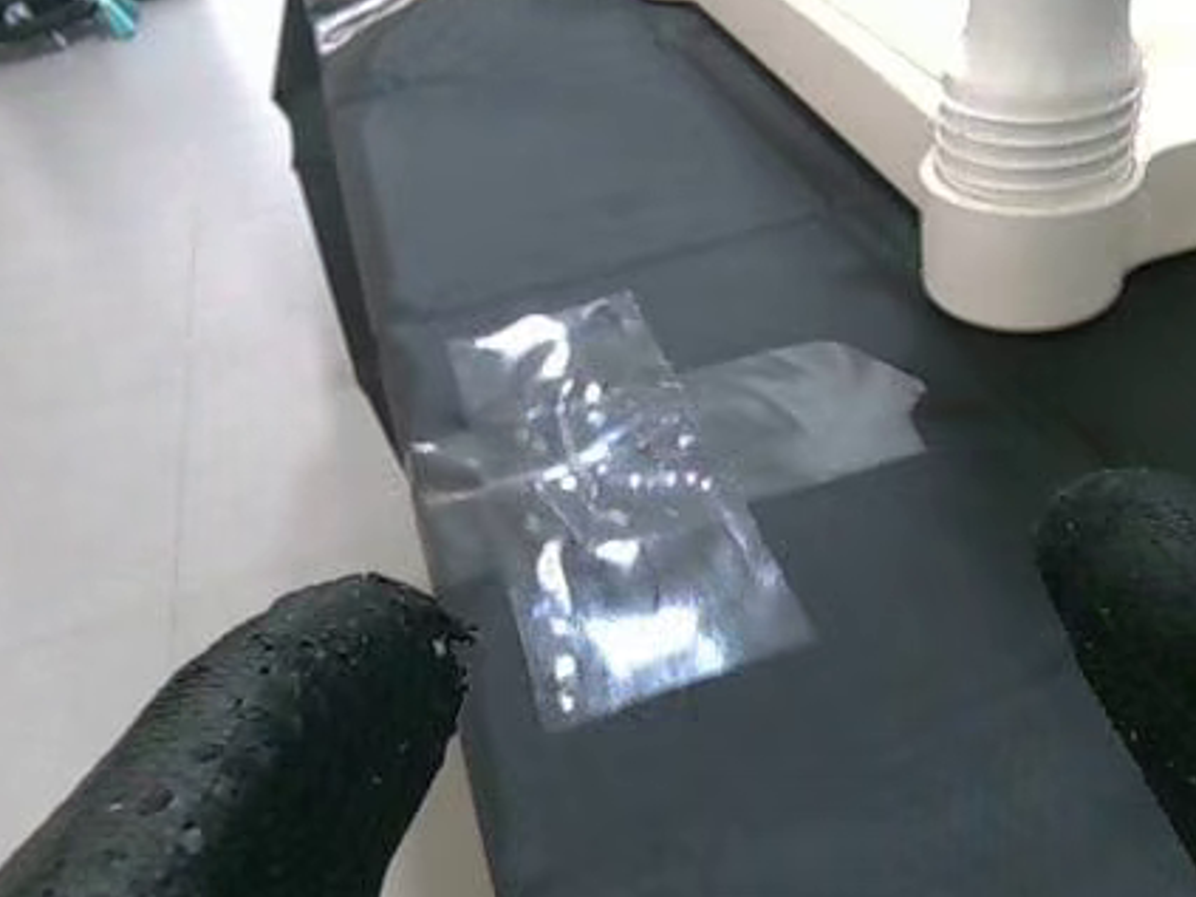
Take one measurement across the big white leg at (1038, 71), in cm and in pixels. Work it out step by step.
Actual size ≈ 4.2 cm
Edge pixels: (954, 69), (1141, 75)
Apparent size = √((1141 - 954)² + (75 - 69)²) = 187 px
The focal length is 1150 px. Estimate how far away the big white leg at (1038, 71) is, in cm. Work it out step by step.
Depth = focal length × actual size / apparent size = 1150 × 4.2 / 187 = 25.8 cm
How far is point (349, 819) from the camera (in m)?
0.08
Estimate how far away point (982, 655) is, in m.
0.21
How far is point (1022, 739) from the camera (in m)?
0.20
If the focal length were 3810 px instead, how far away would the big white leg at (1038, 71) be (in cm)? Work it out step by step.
Depth = focal length × actual size / apparent size = 3810 × 4.2 / 187 = 85.6 cm
